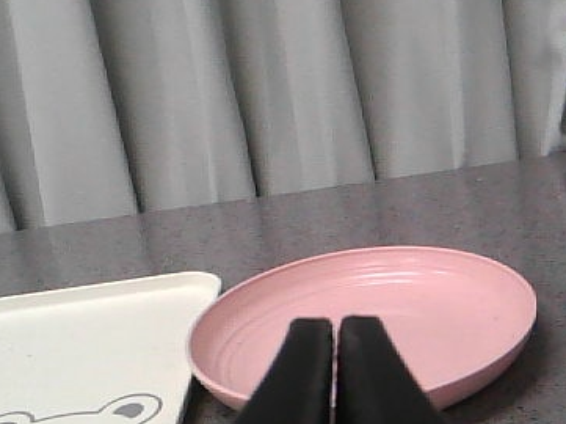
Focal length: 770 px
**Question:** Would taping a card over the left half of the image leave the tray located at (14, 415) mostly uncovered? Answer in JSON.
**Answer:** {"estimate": "no"}

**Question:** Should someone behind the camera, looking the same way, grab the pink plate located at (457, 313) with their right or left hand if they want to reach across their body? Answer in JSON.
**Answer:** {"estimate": "left"}

